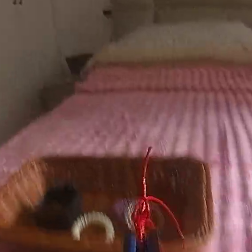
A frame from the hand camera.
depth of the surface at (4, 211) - 33.9 cm.
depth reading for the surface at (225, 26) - 119.8 cm.
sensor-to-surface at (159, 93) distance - 93.9 cm.
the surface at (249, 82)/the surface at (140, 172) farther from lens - The surface at (249, 82).
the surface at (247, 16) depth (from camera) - 146.1 cm.
